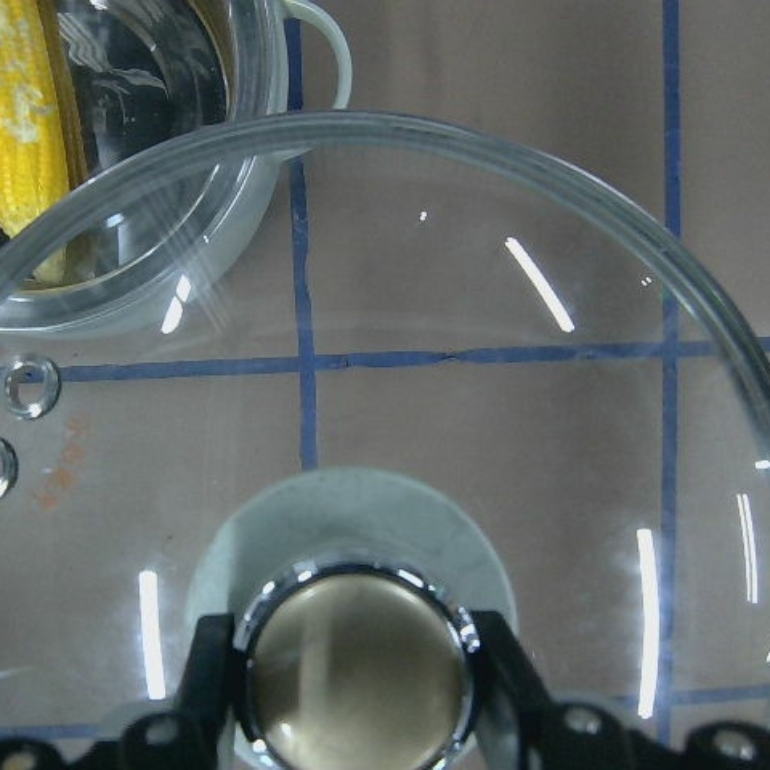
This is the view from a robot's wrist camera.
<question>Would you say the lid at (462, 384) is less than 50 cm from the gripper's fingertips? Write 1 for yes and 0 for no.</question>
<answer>1</answer>
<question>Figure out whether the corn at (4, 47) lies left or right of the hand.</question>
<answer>Left</answer>
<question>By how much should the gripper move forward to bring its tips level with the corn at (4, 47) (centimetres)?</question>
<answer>25.0 cm</answer>
